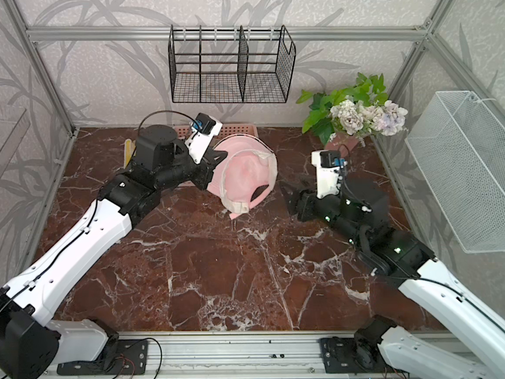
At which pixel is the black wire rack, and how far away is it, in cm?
(208, 65), 107.5 cm
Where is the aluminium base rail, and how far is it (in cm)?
(209, 354), 76.6 cm
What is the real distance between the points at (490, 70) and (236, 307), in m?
0.854
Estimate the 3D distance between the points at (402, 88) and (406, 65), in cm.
8.4
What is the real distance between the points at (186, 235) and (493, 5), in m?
0.973
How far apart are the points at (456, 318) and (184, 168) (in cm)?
46.9
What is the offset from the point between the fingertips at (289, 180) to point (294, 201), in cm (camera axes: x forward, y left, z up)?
-8.1, 1.1, -3.5
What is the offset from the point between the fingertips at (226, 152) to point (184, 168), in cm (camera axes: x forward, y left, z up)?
-9.5, 8.6, -3.1
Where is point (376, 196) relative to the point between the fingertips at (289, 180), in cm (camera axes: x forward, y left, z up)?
-20.9, -8.7, -0.8
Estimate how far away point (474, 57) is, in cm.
82.5
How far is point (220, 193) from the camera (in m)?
0.784
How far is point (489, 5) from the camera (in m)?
0.785
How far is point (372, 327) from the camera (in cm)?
67.3
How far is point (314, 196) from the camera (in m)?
0.621
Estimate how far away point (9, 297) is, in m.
0.404
